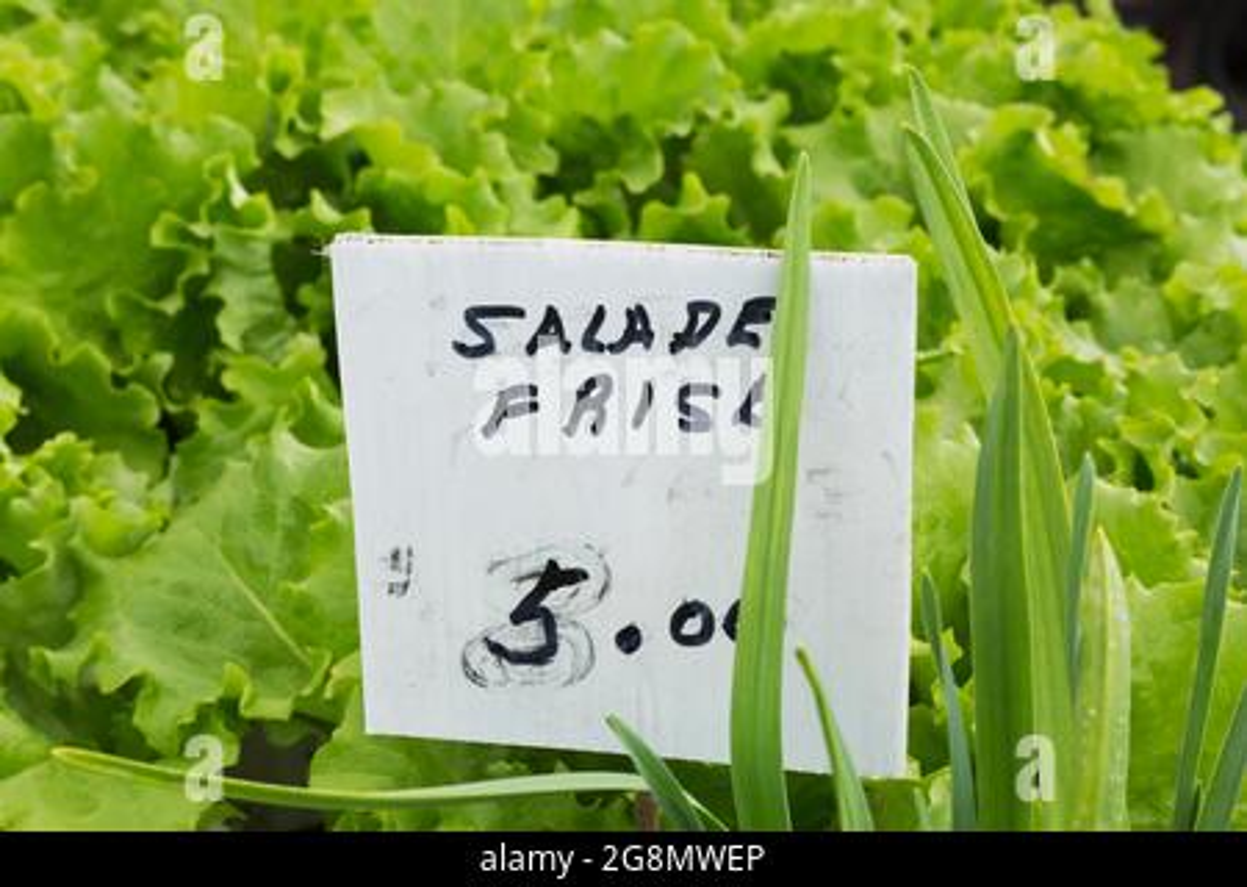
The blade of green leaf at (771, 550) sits 73.3 cm from the camera.
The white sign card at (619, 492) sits 81.7 cm from the camera.
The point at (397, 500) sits 82.9 cm from the camera.
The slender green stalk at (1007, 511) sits 70.8 cm from the camera.
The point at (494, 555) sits 83.1 cm from the camera.
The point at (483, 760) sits 90.0 cm from the camera.
